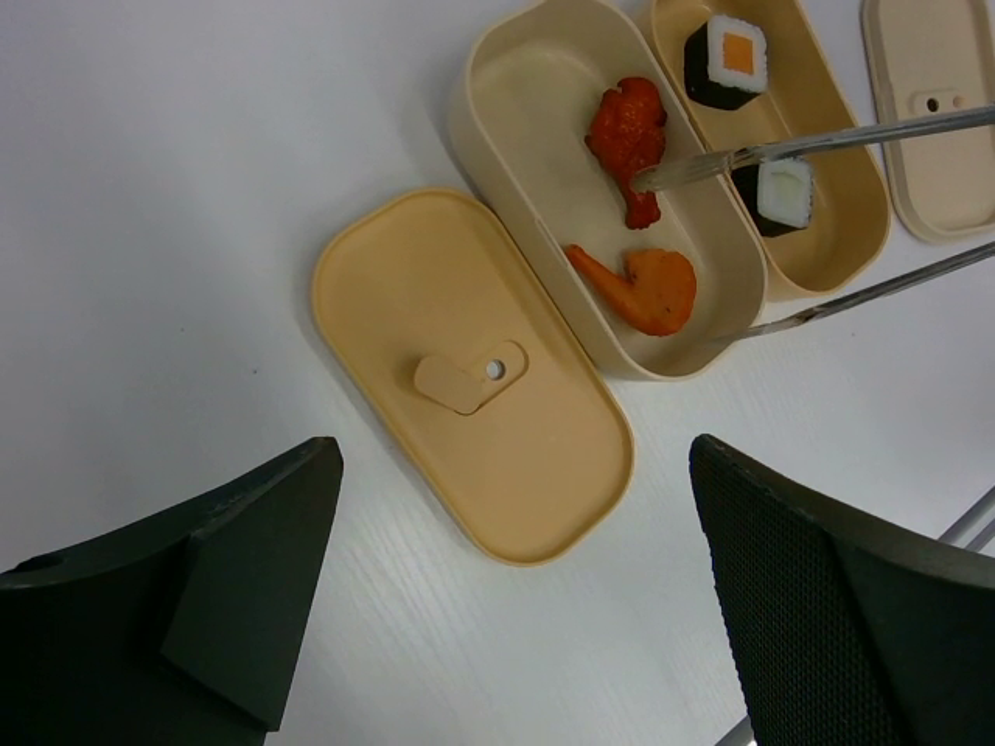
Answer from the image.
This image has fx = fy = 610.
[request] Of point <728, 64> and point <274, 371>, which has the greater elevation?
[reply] Point <728, 64> is higher.
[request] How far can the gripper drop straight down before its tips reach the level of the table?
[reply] I'd estimate 14.6 cm.
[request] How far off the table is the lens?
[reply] It's 28.6 cm up.
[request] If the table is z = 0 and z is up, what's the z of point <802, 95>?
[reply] Its height is 2.1 cm.
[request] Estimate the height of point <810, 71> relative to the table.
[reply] Its height is 3.2 cm.
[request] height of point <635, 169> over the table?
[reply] Its height is 2.5 cm.
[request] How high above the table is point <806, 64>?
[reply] Its height is 3.1 cm.
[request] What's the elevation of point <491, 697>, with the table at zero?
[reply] Its height is 0.0 cm.
